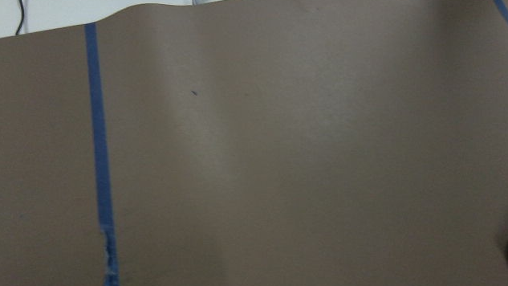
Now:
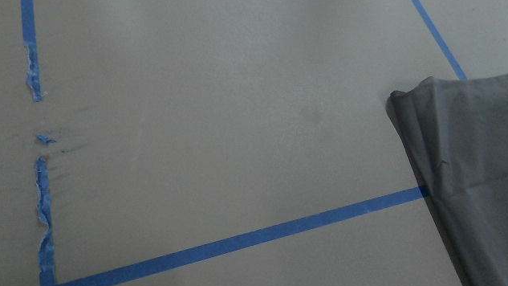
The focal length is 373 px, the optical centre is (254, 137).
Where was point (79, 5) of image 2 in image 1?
[161, 165]
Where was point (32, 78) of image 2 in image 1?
[110, 279]
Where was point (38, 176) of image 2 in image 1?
out of view
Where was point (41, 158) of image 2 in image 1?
out of view
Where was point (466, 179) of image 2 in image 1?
out of view
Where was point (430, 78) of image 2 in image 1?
out of view
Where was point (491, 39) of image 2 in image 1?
out of view
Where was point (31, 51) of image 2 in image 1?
[108, 238]
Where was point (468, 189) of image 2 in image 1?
out of view
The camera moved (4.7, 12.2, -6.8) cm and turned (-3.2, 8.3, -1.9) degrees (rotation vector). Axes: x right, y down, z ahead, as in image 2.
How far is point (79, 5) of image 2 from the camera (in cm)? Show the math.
Same point in image 1: (161, 165)
Lens distortion: small
Without the rotation = (161, 165) rotated by (3.2, -8.3, 1.9) degrees = (101, 141)
Parallax in y = 141 - 5 = 136 px
Pixels from centre = 141 - 137 = 4 px
Depth = (focal length × move down - pixels from centre × move ahead) / parallax = (373 × 12.2 - 4 × (-6.8)) / 136 = (4550.6 - (-27.2)) / 136 = 4577.8 / 136 = 33.7 cm
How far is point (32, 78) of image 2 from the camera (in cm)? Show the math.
Same point in image 1: (110, 279)
Lens distortion: small
Without the rotation = (110, 279) rotated by (3.2, -8.3, 1.9) degrees = (43, 259)
Parallax in y = 259 - 78 = 181 px
Pixels from centre = 259 - 137 = 122 px
Depth = (focal length × move down - pixels from centre × move ahead) / parallax = (373 × 12.2 - 122 × (-6.8)) / 181 = (4550.6 - (-829.6)) / 181 = 5380.2 / 181 = 29.7 cm
